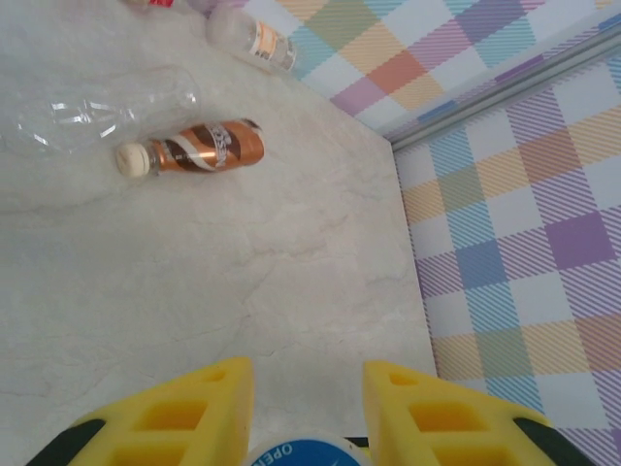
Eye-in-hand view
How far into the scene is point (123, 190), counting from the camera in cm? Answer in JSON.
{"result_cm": 37.2}
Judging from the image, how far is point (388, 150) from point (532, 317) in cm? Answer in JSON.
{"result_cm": 46.5}
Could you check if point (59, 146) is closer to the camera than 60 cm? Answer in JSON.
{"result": true}
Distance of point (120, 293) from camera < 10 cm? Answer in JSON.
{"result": false}
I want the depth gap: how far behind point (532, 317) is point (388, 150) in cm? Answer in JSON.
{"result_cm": 19.9}
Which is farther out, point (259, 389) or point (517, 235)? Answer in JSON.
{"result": "point (517, 235)"}
